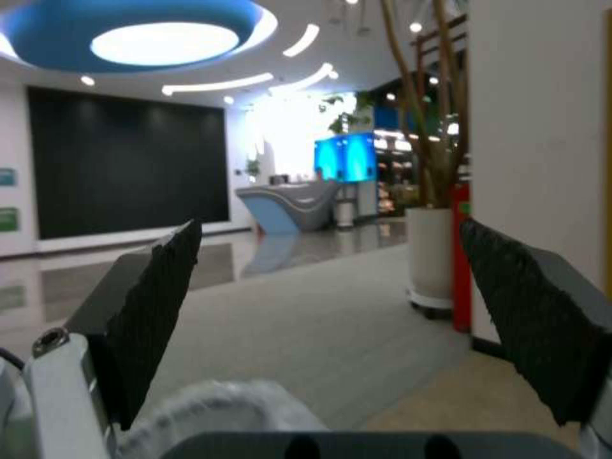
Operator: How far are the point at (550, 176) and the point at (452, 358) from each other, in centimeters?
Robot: 64.7 cm.
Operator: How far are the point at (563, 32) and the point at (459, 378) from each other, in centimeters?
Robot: 101.1 cm.
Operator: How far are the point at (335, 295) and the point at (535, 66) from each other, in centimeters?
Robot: 156.7 cm.
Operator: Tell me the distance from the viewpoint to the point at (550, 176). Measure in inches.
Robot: 44.5 in.
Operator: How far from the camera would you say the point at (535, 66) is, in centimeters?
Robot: 115.5 cm.
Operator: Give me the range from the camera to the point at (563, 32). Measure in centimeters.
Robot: 108.8 cm.
